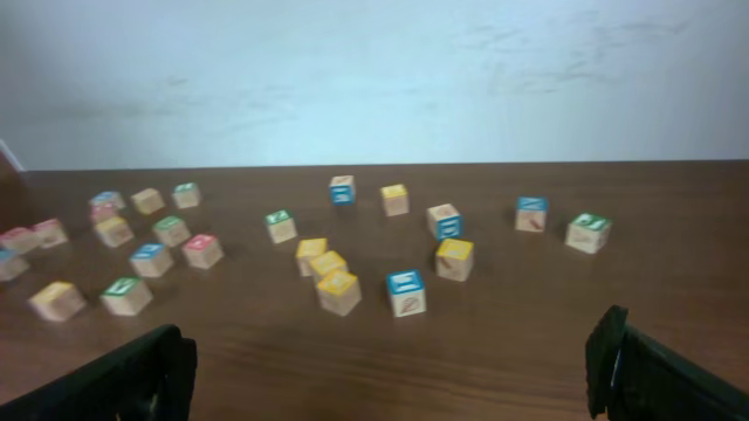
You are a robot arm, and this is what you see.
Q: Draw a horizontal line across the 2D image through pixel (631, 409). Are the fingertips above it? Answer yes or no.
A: yes
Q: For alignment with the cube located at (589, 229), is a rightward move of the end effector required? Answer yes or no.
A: yes
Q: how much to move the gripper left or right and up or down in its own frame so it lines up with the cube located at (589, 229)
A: 9.3 in right and 4.8 in down
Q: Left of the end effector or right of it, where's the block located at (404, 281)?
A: right
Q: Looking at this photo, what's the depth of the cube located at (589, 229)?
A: 16.3 in
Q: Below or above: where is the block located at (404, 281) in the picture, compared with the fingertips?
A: above
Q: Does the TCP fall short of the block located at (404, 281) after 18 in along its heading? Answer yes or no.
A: no
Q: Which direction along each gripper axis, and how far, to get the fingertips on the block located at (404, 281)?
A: 1.2 in right, 5.8 in down and 9.3 in forward
